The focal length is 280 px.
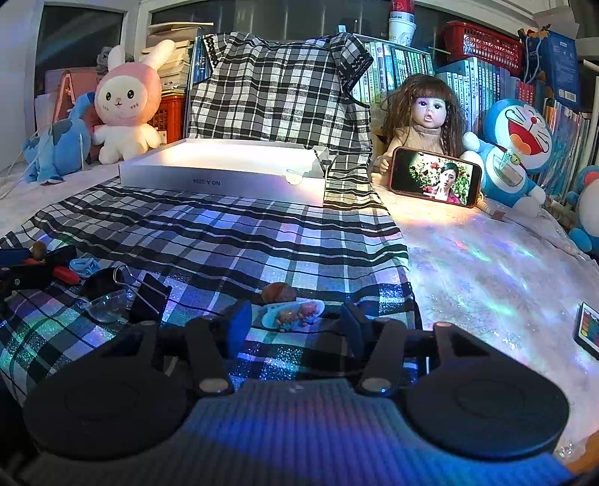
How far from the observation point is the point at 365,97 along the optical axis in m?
0.585

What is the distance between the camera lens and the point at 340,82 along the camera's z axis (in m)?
0.486

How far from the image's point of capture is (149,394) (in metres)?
0.047

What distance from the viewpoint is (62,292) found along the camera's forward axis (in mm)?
155

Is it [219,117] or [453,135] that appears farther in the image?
[219,117]

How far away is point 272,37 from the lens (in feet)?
2.454

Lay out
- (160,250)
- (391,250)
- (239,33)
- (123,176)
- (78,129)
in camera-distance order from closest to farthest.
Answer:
(160,250)
(391,250)
(123,176)
(78,129)
(239,33)

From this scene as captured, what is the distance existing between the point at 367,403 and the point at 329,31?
37.74 inches

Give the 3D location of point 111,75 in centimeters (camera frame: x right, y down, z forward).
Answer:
(-40.2, -35.4, 43.1)

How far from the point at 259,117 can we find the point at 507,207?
1.715 ft

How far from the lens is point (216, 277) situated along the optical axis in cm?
19.5

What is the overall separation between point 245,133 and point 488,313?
51.9cm

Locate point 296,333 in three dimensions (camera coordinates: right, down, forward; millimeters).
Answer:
(0, 56, 156)

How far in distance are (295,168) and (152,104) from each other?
35.4cm

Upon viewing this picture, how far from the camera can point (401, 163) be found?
0.424 m

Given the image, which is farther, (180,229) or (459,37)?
(459,37)

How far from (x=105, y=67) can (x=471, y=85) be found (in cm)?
99.6

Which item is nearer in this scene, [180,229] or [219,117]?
[180,229]

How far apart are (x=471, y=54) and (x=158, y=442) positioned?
0.774 meters

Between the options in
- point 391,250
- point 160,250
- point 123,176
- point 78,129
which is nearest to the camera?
point 160,250

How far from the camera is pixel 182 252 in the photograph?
0.216 metres

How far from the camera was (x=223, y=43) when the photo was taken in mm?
525

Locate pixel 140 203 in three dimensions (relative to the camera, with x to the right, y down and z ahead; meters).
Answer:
(-0.195, -0.042, 0.308)
